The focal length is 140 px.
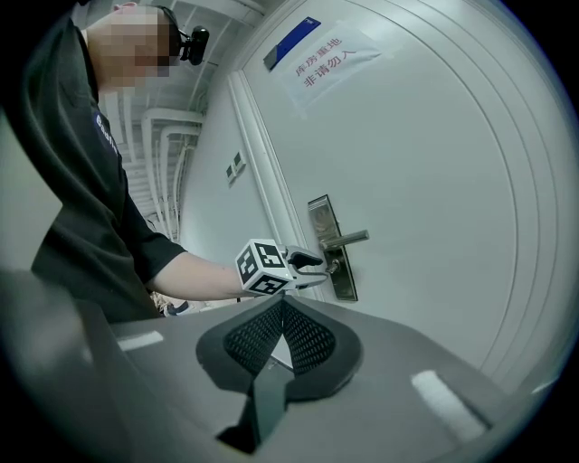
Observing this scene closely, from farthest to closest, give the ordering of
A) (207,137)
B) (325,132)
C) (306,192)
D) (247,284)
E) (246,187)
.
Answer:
(207,137) → (246,187) → (306,192) → (325,132) → (247,284)

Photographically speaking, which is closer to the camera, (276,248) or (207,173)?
(276,248)

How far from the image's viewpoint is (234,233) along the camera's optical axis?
2.639 feet

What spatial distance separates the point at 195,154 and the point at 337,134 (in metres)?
1.476

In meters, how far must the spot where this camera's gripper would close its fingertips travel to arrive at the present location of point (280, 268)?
0.121

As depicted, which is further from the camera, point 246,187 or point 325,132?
point 246,187

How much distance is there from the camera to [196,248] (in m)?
1.810

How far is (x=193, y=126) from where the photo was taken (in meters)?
0.925

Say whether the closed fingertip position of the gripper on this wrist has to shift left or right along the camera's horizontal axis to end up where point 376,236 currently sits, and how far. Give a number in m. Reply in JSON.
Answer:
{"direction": "right", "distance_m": 0.227}

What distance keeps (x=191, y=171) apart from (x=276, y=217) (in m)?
1.533

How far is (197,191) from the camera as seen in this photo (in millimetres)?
1251

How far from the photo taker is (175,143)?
1091mm

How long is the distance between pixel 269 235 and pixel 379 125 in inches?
20.63

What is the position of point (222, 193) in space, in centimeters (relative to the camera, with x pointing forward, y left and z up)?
(82.5, 43.4, 23.9)

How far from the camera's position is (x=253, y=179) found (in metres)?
0.572

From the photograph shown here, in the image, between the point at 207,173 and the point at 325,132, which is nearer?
the point at 325,132

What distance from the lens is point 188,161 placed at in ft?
4.592

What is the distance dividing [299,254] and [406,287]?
0.293m

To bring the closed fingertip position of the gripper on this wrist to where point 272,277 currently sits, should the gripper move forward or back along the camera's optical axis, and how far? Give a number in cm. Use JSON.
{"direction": "forward", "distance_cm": 10.3}

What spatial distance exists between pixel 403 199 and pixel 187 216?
2555 mm

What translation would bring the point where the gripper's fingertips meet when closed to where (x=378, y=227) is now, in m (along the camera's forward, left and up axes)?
(0.194, -0.227, 0.059)

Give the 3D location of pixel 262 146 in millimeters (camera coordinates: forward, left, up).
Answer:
(484, 102, 329)

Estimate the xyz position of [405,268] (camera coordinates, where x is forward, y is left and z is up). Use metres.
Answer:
(0.269, -0.286, -0.094)

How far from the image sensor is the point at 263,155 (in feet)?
1.599

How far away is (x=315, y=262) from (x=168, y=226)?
411.5cm

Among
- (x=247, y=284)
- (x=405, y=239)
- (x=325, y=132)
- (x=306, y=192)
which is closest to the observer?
(x=247, y=284)

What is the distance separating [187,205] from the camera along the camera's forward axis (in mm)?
1787
